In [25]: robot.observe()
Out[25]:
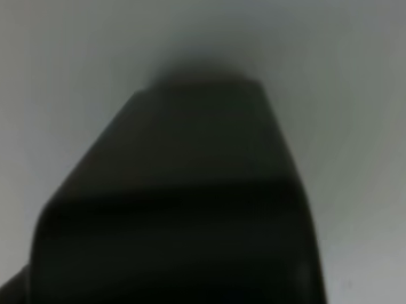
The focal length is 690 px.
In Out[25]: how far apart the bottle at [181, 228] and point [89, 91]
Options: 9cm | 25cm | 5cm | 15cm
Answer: 9cm
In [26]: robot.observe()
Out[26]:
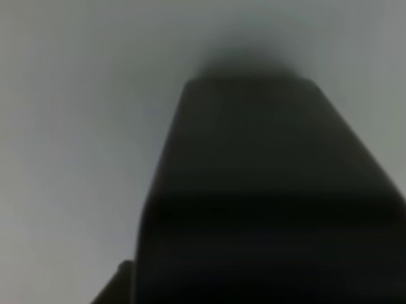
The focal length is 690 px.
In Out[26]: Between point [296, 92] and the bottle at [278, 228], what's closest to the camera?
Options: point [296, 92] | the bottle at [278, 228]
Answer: the bottle at [278, 228]
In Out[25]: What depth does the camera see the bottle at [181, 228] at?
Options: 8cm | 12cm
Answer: 8cm
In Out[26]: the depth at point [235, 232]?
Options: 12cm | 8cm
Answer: 8cm
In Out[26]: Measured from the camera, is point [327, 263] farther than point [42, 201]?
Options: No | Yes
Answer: No
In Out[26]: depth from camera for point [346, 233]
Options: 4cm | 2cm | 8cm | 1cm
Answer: 8cm
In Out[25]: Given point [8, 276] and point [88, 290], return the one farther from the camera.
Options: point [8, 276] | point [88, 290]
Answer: point [8, 276]
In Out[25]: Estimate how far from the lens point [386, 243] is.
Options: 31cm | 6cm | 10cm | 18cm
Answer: 18cm
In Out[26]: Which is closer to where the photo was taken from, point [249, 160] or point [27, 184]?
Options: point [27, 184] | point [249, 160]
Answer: point [249, 160]
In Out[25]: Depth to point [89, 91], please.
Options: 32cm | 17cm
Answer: 17cm
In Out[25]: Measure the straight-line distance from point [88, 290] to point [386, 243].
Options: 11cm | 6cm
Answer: 11cm
